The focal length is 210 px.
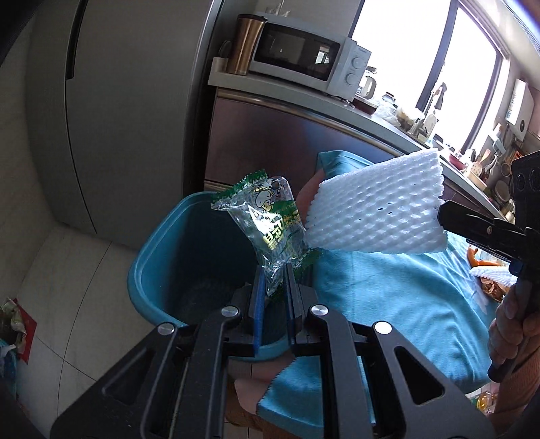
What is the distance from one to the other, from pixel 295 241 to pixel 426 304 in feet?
0.607

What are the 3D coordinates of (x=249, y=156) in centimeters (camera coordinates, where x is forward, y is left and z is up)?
(63.8, 7.2, 19.4)

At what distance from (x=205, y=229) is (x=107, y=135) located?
52.2 cm

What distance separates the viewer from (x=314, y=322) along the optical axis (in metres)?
0.075

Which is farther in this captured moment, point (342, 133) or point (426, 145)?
point (426, 145)

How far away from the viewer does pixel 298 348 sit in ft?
0.220

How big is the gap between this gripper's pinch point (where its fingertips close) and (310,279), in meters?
0.099

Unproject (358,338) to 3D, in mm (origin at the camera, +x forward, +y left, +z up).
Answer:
(67, -34, -47)

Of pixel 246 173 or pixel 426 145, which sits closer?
pixel 246 173

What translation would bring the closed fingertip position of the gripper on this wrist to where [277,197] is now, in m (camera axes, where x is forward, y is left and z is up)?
(0.003, -0.003, 0.048)

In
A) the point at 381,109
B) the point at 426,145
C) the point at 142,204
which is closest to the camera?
the point at 142,204

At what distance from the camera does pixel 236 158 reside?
0.641 m

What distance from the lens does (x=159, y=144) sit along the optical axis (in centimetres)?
50.3

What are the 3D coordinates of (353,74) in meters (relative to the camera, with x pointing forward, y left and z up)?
(0.601, -0.305, 0.537)

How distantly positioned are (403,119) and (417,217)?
3.874ft

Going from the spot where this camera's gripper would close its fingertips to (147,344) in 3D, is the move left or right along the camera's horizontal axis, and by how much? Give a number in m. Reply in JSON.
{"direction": "left", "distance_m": 0.046}

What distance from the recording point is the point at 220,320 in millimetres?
73

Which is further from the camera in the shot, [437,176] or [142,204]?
[142,204]

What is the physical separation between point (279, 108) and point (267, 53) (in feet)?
0.907

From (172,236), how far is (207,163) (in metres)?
0.461

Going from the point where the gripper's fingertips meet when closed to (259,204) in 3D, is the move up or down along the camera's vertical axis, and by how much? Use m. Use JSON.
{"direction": "up", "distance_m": 0.043}

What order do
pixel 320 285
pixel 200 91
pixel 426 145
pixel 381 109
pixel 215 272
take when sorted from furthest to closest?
pixel 426 145
pixel 381 109
pixel 200 91
pixel 215 272
pixel 320 285

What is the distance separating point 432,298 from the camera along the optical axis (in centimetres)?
18.4

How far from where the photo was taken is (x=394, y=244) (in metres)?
0.122

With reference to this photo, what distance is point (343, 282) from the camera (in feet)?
0.575

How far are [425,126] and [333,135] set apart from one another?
35.35 inches

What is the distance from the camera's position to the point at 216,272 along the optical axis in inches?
14.17
